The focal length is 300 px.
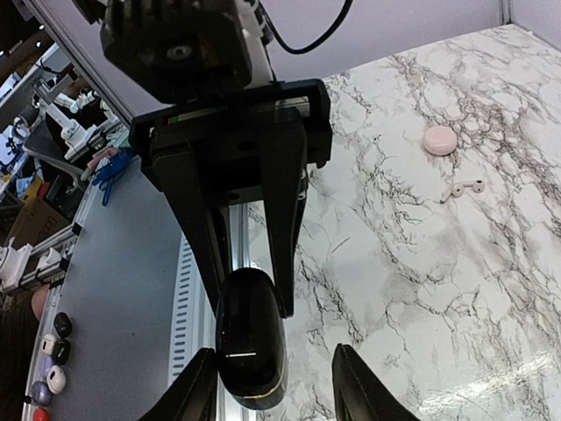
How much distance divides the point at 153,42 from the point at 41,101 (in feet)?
3.139

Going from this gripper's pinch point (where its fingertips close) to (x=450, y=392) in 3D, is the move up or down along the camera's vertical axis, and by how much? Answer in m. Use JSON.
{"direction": "down", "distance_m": 0.113}

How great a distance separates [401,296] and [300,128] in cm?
23.3

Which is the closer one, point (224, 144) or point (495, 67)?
point (224, 144)

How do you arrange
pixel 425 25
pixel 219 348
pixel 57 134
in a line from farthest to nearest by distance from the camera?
pixel 57 134 > pixel 425 25 > pixel 219 348

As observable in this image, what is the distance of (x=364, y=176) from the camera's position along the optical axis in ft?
1.310

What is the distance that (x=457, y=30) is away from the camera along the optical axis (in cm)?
56.9

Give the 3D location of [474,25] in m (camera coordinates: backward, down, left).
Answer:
(-0.555, -0.467, -0.515)

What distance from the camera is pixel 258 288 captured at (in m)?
0.108

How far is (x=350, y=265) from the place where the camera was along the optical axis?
0.331 m

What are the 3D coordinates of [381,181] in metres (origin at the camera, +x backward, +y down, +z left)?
(-0.381, -0.035, -0.143)

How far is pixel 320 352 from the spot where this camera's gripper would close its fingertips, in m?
0.218

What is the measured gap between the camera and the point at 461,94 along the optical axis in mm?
413

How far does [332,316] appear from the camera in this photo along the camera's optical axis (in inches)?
11.94

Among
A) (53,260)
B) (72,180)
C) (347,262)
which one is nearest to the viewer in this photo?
(347,262)

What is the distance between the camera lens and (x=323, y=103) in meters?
0.138

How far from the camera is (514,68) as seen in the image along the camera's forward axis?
1.292 feet

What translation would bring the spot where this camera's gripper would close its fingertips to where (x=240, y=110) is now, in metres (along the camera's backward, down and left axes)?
(-0.041, -0.097, 0.016)

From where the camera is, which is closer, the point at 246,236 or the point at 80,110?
the point at 246,236

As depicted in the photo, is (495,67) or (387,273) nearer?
(387,273)

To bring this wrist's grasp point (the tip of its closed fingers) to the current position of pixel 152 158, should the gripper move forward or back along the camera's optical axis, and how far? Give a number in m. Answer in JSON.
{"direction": "forward", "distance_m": 0.035}

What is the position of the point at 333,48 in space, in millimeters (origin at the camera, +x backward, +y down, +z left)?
(-616, -365, -138)

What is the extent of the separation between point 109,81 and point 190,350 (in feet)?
2.076

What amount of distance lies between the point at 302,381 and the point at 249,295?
8.84 inches

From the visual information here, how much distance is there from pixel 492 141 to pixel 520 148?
0.141 feet

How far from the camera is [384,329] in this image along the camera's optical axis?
27.1 centimetres

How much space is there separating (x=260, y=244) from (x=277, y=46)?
0.454 meters
